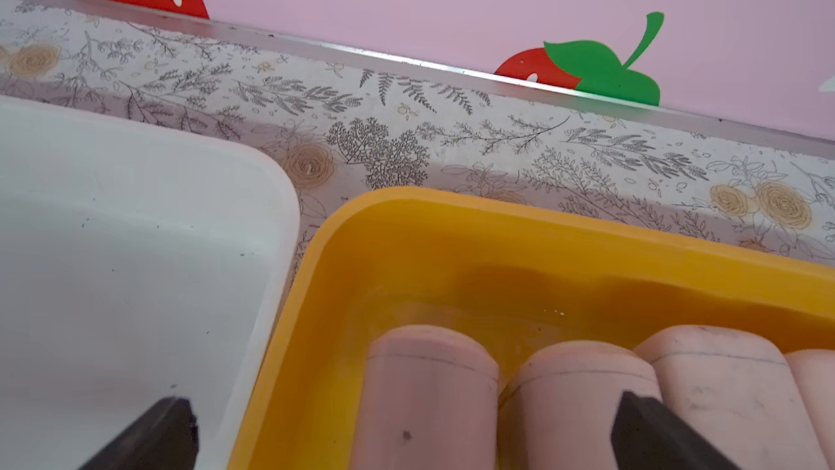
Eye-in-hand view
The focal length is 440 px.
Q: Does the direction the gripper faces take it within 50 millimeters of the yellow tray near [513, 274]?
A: nope
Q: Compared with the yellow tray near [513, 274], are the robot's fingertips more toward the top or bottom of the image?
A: bottom
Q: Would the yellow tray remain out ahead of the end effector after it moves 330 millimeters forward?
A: nope
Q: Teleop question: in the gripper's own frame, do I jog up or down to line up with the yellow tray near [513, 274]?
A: down
